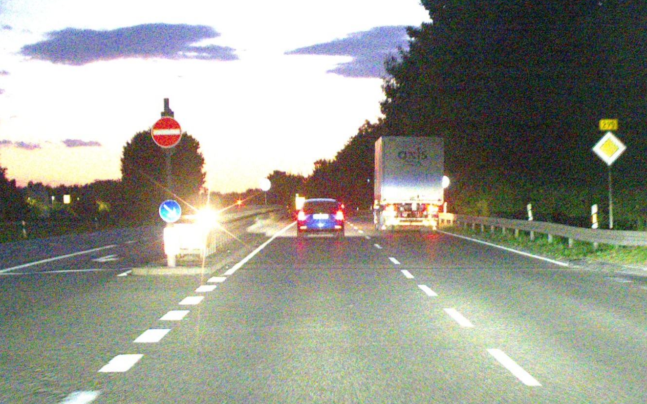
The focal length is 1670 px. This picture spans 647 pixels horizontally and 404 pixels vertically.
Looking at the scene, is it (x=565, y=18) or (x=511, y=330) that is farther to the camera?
(x=565, y=18)

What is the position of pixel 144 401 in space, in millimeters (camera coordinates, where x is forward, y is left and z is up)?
(13385, 1431, -1587)

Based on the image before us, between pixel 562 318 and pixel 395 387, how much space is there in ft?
28.5

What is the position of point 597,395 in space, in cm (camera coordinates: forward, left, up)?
(1362, -224, -157)

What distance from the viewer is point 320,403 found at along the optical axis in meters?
13.2

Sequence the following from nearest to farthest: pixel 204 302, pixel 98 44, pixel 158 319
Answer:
1. pixel 158 319
2. pixel 204 302
3. pixel 98 44

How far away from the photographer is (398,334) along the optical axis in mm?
19769

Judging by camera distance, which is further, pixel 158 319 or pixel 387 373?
pixel 158 319

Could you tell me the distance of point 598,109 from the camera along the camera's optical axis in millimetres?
53761

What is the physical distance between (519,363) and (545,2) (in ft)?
133

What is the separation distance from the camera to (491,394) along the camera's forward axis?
13747mm

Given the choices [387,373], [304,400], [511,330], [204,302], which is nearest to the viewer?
[304,400]

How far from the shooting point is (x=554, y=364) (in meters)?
16.2

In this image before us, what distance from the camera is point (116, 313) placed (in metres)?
23.8

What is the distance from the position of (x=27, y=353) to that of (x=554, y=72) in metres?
38.7

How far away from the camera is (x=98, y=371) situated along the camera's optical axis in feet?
52.2

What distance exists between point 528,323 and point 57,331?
601 cm

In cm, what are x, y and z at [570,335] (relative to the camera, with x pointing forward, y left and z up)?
(1971, -291, -157)

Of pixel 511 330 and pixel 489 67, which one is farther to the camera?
pixel 489 67

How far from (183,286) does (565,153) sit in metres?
26.8

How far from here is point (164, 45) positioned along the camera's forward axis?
106 feet

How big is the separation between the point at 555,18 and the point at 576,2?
4.30 ft

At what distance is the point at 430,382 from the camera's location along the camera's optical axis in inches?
580
